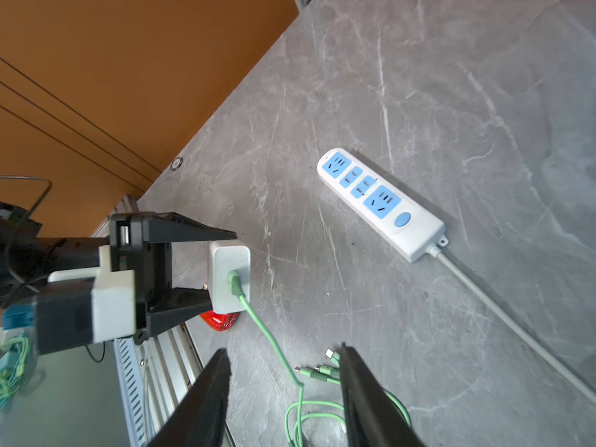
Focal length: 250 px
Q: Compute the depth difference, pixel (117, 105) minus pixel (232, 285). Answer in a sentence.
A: The front-to-back separation from pixel (232, 285) back to pixel (117, 105) is 34.5 cm.
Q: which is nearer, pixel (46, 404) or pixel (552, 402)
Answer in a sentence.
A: Between pixel (46, 404) and pixel (552, 402), the lens is nearest to pixel (552, 402).
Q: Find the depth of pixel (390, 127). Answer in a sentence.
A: The depth of pixel (390, 127) is 39.2 cm.
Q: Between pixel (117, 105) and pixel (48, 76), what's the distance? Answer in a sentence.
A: Pixel (117, 105) and pixel (48, 76) are 11.7 cm apart.
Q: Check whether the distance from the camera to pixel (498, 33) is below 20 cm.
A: No.
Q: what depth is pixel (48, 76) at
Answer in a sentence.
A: The picture puts pixel (48, 76) at a depth of 46.0 cm.
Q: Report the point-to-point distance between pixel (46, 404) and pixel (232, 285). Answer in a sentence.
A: The real-world distance between pixel (46, 404) and pixel (232, 285) is approximately 59.9 cm.
